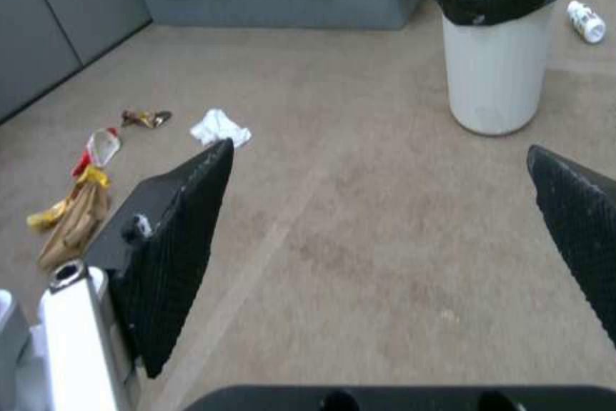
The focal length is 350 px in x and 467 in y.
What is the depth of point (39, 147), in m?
1.278
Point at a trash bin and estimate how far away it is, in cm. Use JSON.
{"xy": [501, 64], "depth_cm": 69.5}
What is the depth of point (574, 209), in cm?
9.7
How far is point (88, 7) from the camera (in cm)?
168.7
